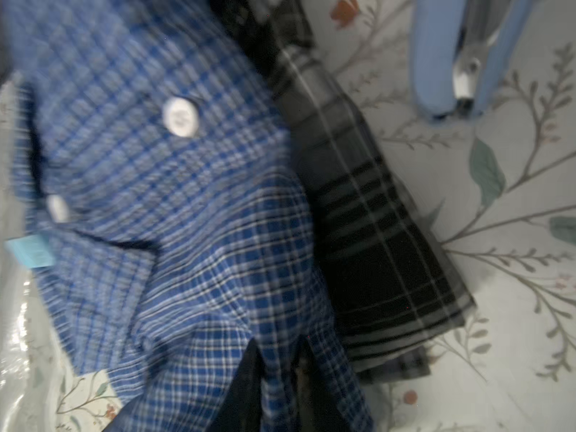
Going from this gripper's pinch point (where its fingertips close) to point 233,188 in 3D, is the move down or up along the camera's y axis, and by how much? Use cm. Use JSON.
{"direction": "up", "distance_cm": 6.0}

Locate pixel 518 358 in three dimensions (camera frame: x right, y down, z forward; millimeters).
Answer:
(102, 58, 110)

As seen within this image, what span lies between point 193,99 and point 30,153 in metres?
0.11

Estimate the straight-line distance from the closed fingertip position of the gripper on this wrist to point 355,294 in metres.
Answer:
0.05

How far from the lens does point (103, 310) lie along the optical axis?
138 mm

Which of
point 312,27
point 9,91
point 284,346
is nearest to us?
point 284,346

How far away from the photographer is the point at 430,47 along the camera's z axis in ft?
0.33

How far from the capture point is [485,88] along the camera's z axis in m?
0.10

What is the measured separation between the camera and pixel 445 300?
0.11 metres

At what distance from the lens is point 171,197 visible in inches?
4.40

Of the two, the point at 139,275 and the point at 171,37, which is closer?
the point at 171,37

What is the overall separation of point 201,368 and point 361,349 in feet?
0.26

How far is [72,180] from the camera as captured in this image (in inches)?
4.76

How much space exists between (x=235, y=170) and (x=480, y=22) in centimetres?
10.9

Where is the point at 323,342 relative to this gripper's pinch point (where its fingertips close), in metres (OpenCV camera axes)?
(0.017, -0.001, 0.006)

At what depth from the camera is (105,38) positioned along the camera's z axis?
3.68 inches

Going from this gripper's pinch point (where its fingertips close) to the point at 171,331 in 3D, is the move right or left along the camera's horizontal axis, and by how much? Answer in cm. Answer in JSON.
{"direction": "left", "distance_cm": 5.8}

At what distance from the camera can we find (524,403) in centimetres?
11.0

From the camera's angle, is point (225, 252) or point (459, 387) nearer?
point (225, 252)

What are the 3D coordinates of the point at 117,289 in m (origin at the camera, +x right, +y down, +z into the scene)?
(-0.092, 0.037, 0.128)

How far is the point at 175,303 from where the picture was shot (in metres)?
0.11

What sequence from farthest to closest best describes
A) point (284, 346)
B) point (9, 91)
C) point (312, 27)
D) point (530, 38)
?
point (9, 91), point (312, 27), point (530, 38), point (284, 346)

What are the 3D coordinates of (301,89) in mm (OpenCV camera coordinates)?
(7, -59, 122)

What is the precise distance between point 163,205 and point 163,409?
0.297 feet

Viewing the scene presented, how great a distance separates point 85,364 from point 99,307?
0.152 ft

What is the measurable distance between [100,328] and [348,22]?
21.7 centimetres
